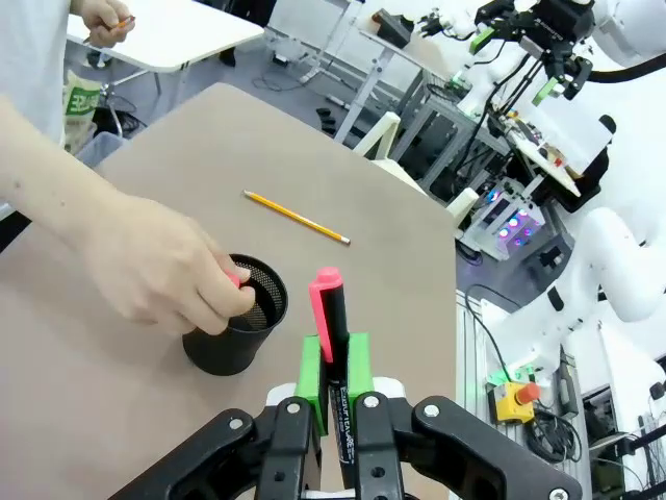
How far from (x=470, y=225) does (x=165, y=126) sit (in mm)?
2478

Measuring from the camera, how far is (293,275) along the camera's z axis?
1.645 feet

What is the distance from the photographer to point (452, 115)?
206.9 centimetres

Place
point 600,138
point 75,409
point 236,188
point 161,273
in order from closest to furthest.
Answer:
point 161,273, point 75,409, point 236,188, point 600,138

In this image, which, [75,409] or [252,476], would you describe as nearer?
[252,476]

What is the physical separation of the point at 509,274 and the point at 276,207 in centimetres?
264.3

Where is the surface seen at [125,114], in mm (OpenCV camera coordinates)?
(-1167, -806, 1783)

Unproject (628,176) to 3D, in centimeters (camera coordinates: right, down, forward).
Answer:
(282.9, -79.0, 280.6)

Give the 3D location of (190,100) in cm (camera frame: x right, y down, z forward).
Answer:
(-27.5, -30.3, 64.8)

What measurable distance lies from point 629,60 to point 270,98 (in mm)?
2655

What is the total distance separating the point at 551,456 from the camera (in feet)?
2.09

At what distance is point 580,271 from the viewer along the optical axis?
0.64 m

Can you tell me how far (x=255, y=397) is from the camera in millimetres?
372

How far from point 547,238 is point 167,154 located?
382.9cm

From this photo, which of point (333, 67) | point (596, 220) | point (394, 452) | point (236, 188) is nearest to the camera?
point (394, 452)

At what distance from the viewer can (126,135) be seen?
5.591 feet

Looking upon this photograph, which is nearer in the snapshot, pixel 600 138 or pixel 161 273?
pixel 161 273

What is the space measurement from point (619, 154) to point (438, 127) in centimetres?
209.8

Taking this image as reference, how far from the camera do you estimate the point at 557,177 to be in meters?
2.11

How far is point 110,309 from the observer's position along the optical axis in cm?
35.1

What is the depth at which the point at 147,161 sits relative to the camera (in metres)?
0.50

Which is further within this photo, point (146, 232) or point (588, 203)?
point (588, 203)

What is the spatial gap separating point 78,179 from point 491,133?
2380 millimetres
